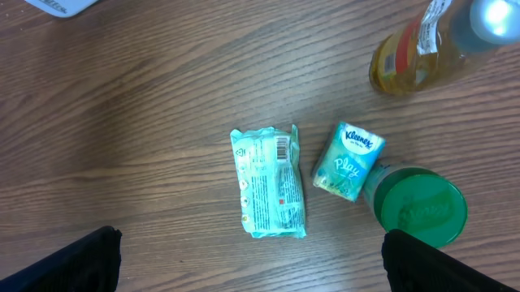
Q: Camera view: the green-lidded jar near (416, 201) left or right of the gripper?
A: right
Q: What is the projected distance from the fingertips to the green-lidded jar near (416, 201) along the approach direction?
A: ~0.104 meters
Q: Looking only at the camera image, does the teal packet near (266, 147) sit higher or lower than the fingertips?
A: higher
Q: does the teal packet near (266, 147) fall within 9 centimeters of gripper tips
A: no
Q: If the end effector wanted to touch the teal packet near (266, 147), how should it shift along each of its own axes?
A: right by 0.008 meters; down by 0.053 meters; forward by 0.194 meters
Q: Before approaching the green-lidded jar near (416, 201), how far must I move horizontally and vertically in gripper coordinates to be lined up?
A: right by 0.129 meters; down by 0.060 meters
